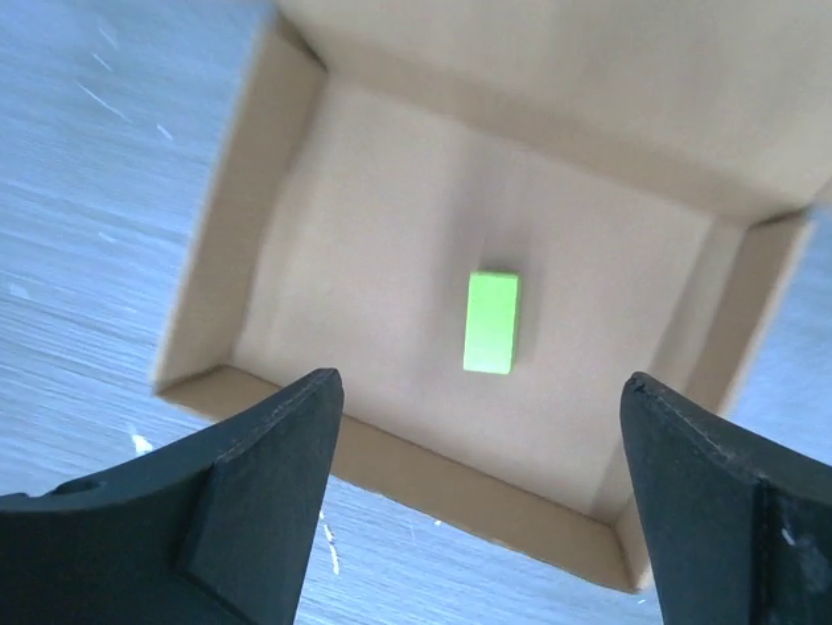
Q1. Say someone nudges the box at [579, 142] straight toward the middle of the picture. Would it slide left or right?
A1. Left.

Q2. Pulling the box at [579, 142] to centre it in the picture: is the leading edge its left or right side?
A2. Left.

